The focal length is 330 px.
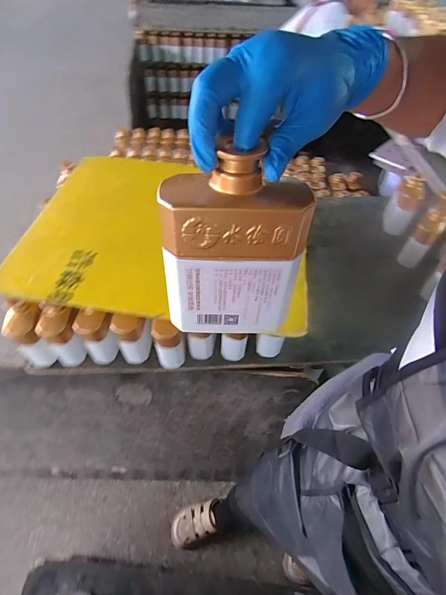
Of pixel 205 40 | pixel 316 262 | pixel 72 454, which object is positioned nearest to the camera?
pixel 316 262

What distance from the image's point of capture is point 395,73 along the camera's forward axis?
0.271 metres

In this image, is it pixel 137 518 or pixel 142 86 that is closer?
pixel 137 518

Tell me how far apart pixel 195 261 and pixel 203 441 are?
87.8 cm

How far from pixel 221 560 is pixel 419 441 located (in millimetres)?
1095

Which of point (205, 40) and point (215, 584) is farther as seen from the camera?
point (205, 40)

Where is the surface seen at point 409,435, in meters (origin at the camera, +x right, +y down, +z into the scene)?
(0.134, 0.099, 0.239)

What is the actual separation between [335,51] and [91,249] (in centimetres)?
59.8

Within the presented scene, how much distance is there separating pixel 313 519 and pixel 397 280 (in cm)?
68.7

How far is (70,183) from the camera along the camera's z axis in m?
0.800

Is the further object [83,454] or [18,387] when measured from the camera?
[83,454]

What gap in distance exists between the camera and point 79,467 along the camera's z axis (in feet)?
3.671

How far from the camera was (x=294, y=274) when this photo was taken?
27.1cm

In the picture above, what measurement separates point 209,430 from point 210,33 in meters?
2.345

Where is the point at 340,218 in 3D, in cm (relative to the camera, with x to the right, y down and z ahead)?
(38.6, -26.1, 109.7)

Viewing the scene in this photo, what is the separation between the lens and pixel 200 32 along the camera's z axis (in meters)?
2.074

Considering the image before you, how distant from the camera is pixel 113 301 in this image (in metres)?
0.627

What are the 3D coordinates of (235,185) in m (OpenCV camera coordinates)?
(0.008, -0.074, 0.221)

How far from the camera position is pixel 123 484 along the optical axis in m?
1.155

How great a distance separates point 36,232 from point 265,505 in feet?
2.370

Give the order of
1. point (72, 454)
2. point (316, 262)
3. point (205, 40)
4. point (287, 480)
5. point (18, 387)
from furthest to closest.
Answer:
1. point (205, 40)
2. point (72, 454)
3. point (316, 262)
4. point (18, 387)
5. point (287, 480)

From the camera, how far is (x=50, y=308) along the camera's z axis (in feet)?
2.085

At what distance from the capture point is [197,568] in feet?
3.350
